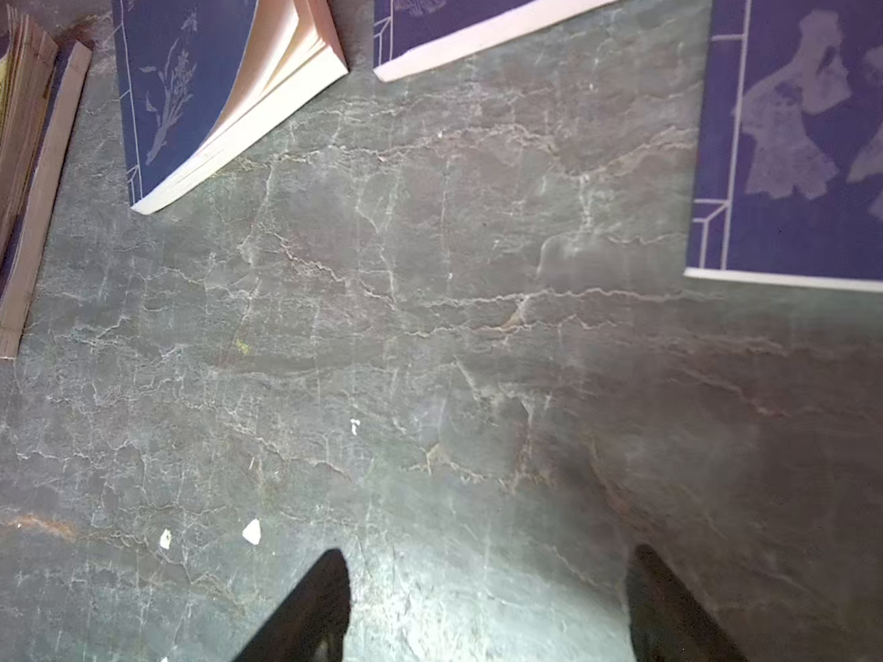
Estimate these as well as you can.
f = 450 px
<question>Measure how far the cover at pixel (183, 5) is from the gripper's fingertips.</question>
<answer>294 mm</answer>
